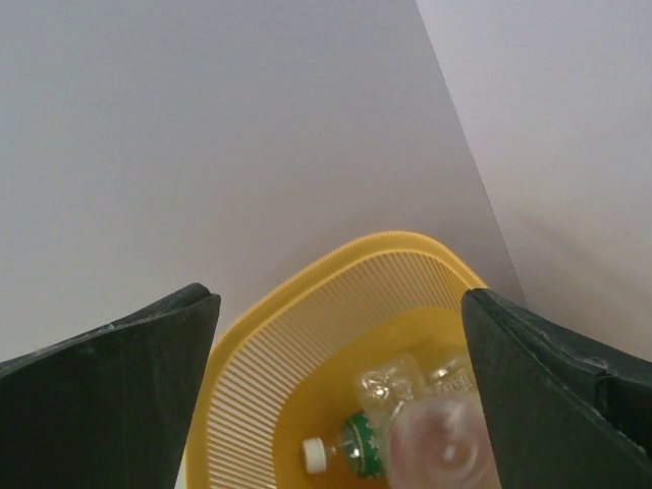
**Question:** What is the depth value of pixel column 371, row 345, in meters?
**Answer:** The image puts pixel column 371, row 345 at a depth of 0.443m.

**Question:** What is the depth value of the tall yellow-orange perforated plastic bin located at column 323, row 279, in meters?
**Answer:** The image puts the tall yellow-orange perforated plastic bin located at column 323, row 279 at a depth of 0.390m.

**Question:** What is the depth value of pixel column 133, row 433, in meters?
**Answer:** The image puts pixel column 133, row 433 at a depth of 0.096m.

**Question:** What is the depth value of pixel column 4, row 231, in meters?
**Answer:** The image puts pixel column 4, row 231 at a depth of 0.321m.

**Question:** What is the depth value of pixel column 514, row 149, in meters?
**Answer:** The image puts pixel column 514, row 149 at a depth of 0.329m.

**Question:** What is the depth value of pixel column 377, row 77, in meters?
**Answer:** The image puts pixel column 377, row 77 at a depth of 0.332m.

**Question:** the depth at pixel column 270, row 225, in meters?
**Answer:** From where the picture was taken, pixel column 270, row 225 is about 0.382m away.

